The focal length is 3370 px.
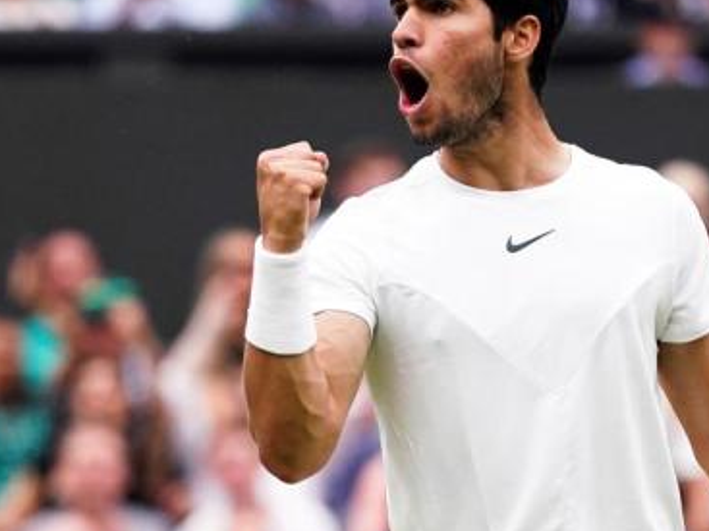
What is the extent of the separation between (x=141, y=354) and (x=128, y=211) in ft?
5.87

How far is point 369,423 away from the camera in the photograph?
11.0 metres

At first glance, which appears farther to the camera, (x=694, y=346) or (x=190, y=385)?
(x=190, y=385)

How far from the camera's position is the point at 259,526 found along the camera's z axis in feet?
34.1

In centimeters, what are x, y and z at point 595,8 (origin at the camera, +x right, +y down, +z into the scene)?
(96, -102, 1340)

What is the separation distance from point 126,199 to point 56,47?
2.10 ft

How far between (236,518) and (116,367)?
79 centimetres

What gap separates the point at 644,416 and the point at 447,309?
38cm

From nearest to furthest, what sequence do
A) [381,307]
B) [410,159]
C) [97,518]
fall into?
1. [381,307]
2. [97,518]
3. [410,159]

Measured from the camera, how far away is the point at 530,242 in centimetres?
562

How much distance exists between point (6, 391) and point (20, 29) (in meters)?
2.20

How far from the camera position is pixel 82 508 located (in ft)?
34.2

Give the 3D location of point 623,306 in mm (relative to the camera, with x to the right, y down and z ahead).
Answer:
(447, 68, 5611)

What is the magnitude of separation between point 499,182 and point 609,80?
759 centimetres

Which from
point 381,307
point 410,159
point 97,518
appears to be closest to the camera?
point 381,307

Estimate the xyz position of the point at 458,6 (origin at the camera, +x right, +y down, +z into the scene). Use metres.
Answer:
(0.17, -0.43, 5.61)

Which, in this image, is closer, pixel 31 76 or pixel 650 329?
pixel 650 329

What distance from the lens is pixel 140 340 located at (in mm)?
11200

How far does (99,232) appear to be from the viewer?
12.7 metres

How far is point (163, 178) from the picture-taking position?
12900mm

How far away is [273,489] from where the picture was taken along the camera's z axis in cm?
1059

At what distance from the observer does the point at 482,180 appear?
5.70m
